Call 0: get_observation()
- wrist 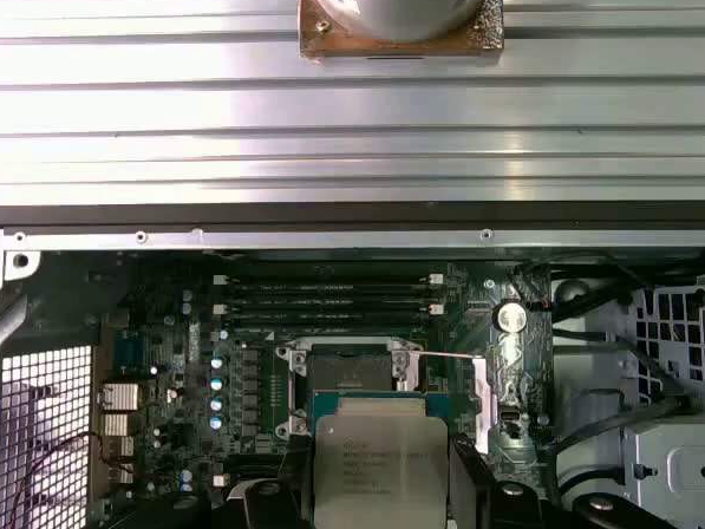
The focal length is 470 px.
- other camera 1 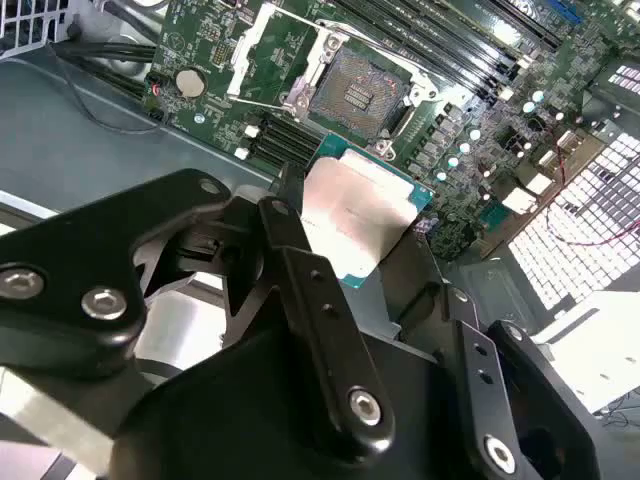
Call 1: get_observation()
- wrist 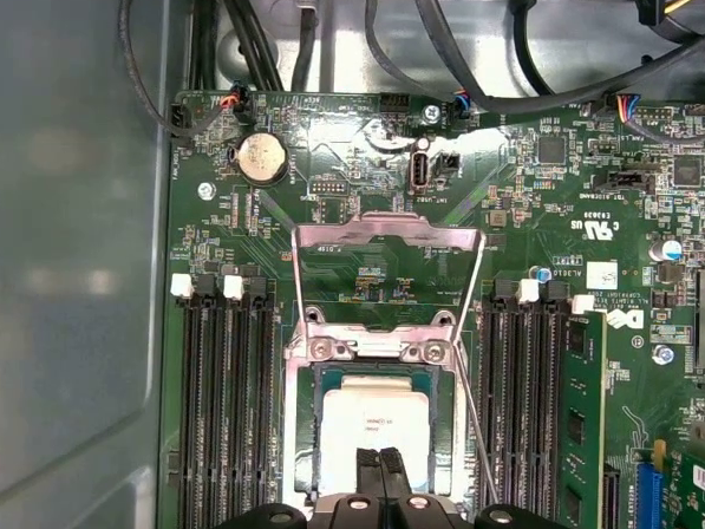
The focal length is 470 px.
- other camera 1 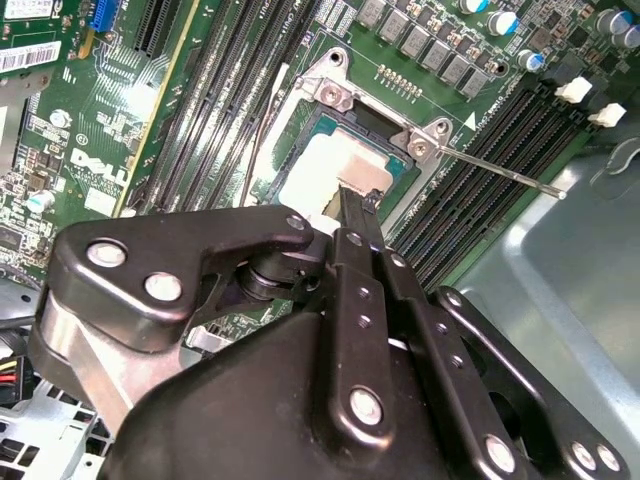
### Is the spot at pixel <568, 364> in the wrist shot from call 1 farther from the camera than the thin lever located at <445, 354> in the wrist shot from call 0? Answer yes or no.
No.

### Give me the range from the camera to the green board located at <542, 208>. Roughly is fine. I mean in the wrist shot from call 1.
~197 millimeters.

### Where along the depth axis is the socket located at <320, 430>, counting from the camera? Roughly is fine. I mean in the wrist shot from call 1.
~189 millimeters.

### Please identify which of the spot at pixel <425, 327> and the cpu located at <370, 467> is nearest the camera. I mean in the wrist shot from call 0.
The cpu located at <370, 467>.

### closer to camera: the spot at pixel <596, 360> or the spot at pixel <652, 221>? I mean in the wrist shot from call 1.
The spot at pixel <596, 360>.

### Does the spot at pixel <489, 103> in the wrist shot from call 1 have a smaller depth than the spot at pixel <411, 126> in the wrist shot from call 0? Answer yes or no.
Yes.

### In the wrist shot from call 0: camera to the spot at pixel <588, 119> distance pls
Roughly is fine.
~358 millimeters.

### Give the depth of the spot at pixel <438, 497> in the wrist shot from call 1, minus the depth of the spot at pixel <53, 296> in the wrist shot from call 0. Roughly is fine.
-109 millimeters.

